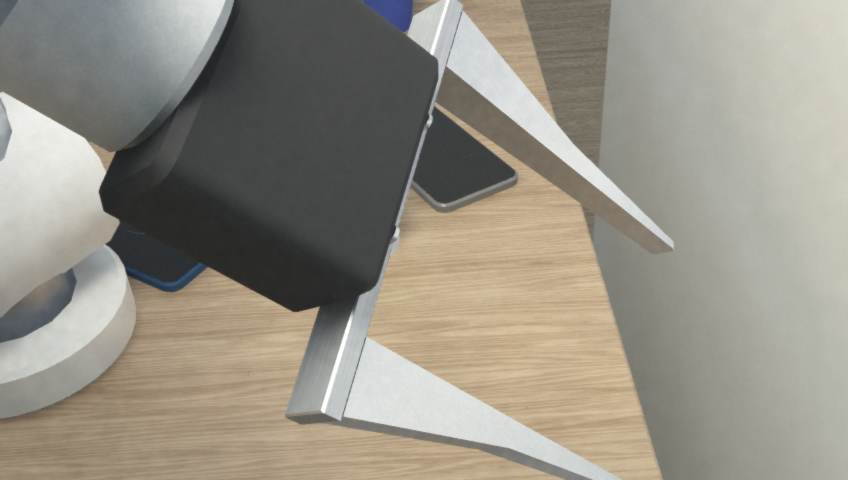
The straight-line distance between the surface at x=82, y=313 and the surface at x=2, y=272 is 70 millimeters.
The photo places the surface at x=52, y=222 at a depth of 549 millimeters.
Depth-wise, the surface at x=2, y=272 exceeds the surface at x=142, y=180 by 320 millimeters.
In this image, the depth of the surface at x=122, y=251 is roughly 680 millimeters.
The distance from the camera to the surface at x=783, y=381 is 683 millimeters.
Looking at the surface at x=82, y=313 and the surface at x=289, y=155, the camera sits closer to the surface at x=289, y=155.
